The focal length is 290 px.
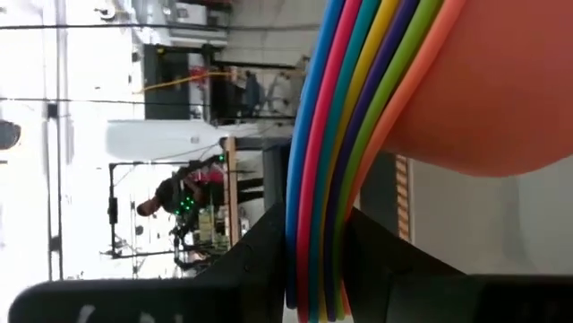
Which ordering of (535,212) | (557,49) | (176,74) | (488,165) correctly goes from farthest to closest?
(176,74)
(535,212)
(488,165)
(557,49)

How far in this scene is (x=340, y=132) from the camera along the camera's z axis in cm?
7.4

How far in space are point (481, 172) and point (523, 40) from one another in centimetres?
4.1

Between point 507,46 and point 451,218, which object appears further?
point 451,218

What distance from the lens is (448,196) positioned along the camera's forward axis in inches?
6.60

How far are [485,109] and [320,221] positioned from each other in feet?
0.163

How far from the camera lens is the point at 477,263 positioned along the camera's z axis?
174 mm

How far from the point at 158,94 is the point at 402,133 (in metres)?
2.693

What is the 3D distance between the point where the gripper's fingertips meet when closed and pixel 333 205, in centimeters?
3.1

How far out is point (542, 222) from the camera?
16.6cm

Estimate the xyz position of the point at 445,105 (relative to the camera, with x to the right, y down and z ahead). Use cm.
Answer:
(3.8, -1.4, 7.1)

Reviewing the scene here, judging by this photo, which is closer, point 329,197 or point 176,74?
point 329,197

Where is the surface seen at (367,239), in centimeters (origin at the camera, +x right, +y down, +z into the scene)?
(2.0, 1.9, 7.2)

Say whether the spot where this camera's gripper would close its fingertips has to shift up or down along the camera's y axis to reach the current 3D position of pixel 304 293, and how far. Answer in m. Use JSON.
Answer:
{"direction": "down", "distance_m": 0.018}

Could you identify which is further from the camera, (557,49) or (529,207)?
(529,207)

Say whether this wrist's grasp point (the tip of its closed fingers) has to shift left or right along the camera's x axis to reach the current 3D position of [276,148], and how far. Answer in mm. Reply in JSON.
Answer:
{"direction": "left", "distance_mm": 100}

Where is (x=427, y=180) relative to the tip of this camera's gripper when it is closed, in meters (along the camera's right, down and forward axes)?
(0.069, -0.010, 0.055)

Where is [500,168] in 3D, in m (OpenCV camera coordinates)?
(0.062, 0.001, 0.084)

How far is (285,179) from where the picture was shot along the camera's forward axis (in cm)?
209.4

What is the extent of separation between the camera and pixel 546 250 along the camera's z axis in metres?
0.164

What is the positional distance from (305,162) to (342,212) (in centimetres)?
1.8

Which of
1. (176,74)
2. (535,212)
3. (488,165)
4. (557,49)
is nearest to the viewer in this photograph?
(557,49)

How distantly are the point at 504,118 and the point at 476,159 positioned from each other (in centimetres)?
1.5

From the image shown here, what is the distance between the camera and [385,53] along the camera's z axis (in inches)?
2.58

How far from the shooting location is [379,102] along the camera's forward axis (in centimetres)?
6.9

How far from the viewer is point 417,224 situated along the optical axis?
165 millimetres
